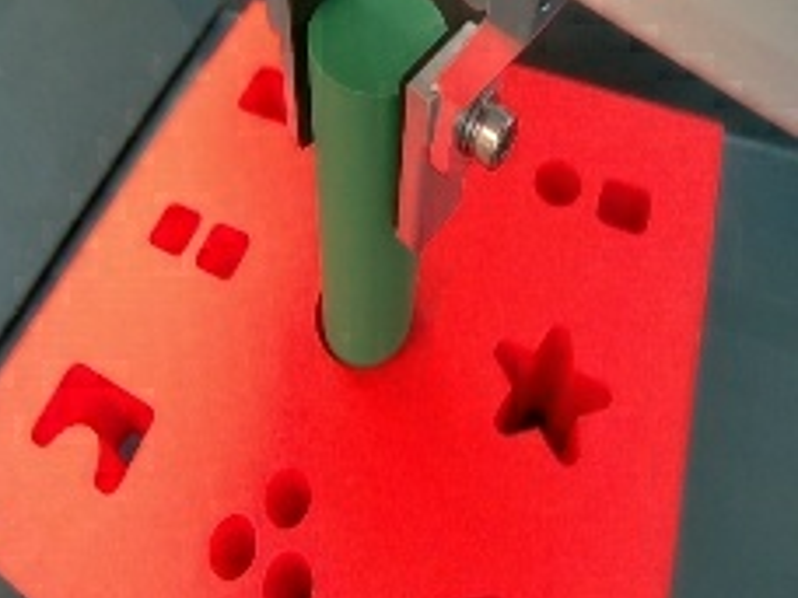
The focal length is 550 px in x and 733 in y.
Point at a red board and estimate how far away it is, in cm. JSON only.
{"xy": [239, 522], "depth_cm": 17.0}
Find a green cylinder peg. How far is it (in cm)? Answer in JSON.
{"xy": [365, 40], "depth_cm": 12.0}
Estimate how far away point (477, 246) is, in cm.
20.3
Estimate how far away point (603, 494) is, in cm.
15.9
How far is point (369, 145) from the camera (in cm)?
12.3
